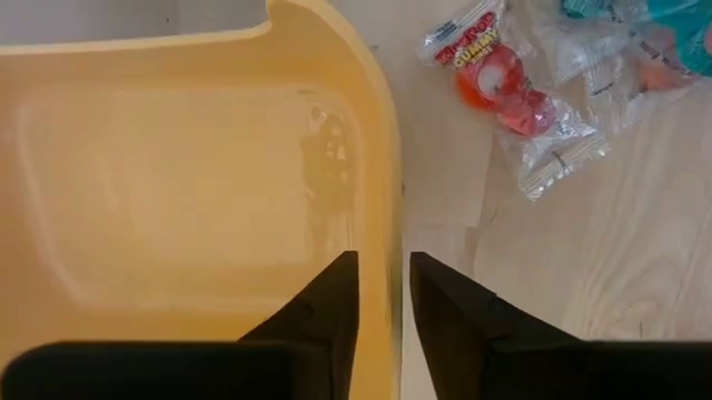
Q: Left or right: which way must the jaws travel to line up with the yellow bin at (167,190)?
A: Left
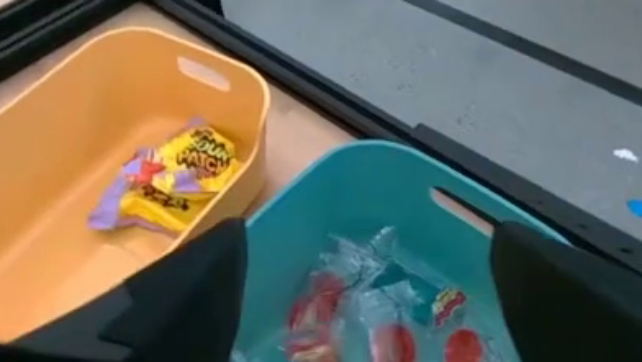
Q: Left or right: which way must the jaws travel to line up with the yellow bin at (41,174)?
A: Left
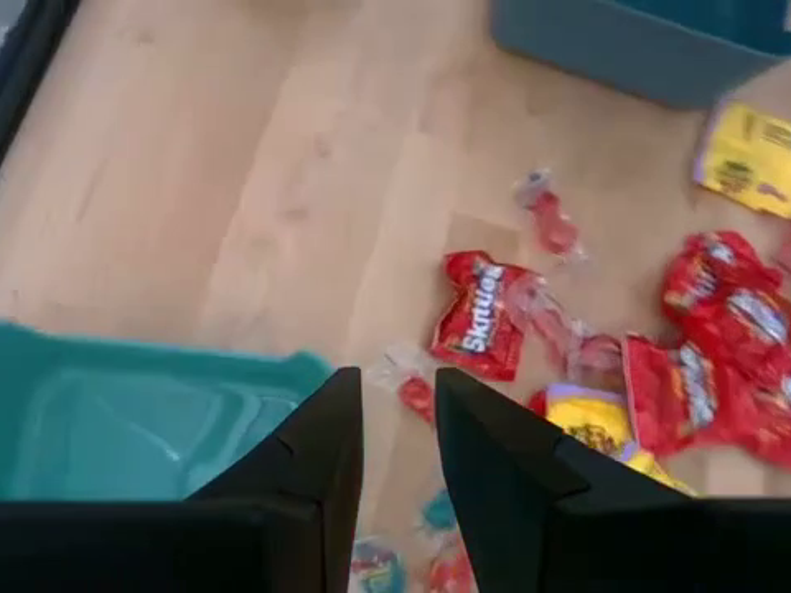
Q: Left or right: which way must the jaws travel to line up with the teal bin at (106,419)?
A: Left
